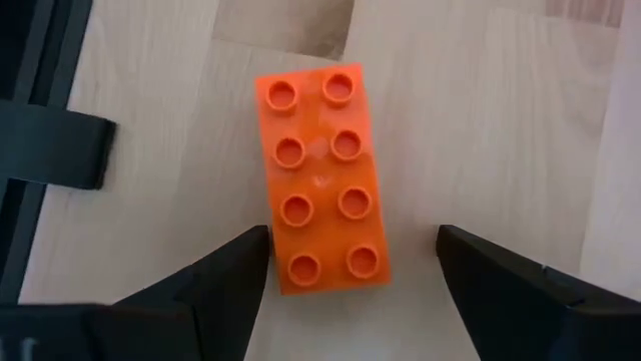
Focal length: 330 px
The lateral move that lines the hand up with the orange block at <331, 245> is 0.8 cm to the left.
